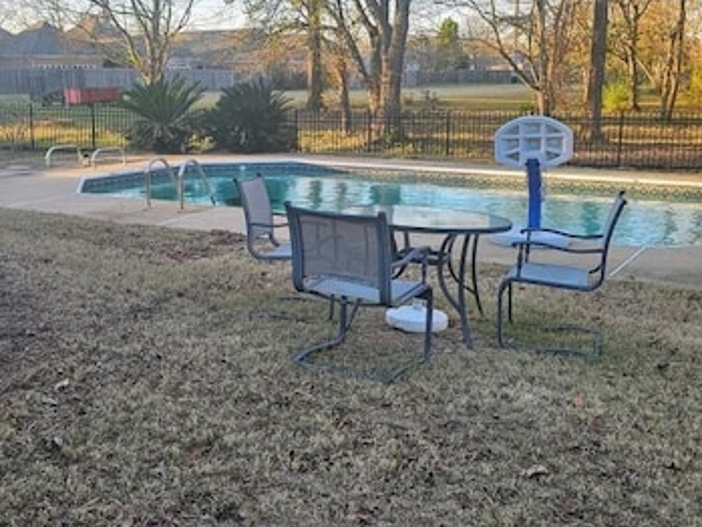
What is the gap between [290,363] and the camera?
13.4ft

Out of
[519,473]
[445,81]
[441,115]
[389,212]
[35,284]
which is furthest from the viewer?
[445,81]

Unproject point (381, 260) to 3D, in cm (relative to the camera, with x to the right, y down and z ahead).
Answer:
(14, -2, 378)

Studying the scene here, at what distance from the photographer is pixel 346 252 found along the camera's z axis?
153 inches

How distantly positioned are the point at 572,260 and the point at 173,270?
3214 millimetres

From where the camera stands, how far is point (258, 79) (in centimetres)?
1709

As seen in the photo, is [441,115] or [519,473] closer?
[519,473]

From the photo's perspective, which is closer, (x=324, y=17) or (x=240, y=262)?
(x=240, y=262)

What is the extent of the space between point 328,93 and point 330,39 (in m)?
12.9

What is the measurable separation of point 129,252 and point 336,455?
13.9 feet

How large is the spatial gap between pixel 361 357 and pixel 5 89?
39.6 meters

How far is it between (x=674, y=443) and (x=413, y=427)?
3.35 feet

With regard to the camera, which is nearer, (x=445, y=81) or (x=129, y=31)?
(x=129, y=31)

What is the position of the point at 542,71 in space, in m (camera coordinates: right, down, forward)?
(5.40, -5.44, 22.20)

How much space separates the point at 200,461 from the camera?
9.82 ft

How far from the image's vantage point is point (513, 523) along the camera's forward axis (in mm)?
2581

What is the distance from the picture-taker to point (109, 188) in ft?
39.6

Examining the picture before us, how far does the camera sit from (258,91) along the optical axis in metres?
16.3

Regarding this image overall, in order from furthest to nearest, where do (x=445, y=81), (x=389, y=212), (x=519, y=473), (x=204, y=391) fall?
(x=445, y=81), (x=389, y=212), (x=204, y=391), (x=519, y=473)

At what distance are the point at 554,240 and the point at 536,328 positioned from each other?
71 centimetres

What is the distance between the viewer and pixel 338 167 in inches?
563

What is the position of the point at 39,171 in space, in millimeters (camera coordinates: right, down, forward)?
(-5172, -1527, 13114)

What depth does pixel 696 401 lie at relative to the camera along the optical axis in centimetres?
359
